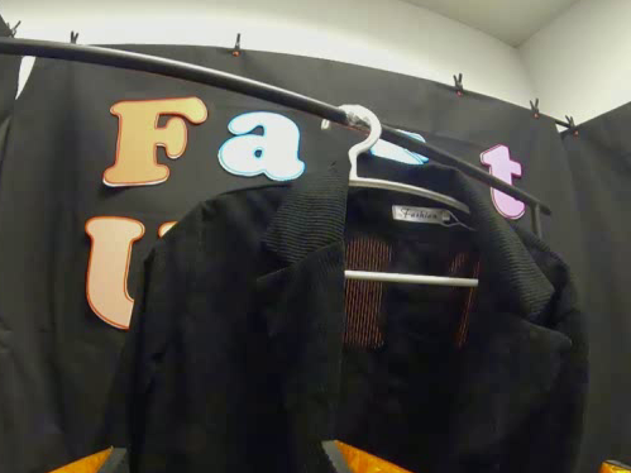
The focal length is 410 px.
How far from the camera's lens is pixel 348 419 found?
334mm

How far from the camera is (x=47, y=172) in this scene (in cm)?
96.3

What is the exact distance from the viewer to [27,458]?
74.2cm

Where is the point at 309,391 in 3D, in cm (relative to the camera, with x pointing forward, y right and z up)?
(30.3, -0.1, -14.0)

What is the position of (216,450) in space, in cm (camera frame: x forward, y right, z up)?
(31.4, -8.1, -22.3)

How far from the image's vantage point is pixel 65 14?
49.39 inches

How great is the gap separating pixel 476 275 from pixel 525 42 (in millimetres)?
2715

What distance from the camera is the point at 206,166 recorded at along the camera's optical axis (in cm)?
108.7

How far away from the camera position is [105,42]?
119.5 centimetres

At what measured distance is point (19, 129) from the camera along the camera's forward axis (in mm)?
927

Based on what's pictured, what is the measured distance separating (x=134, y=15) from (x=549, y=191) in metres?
1.77

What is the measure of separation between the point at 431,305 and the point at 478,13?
2.50 metres

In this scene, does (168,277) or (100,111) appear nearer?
(168,277)

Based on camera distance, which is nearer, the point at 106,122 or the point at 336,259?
the point at 336,259

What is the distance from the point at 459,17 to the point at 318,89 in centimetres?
161.1

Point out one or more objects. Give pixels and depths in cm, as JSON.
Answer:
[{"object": "black jacket", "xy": [290, 376], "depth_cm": 31.9}]

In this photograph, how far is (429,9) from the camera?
201.5cm

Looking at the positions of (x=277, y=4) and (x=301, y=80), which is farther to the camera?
(x=277, y=4)
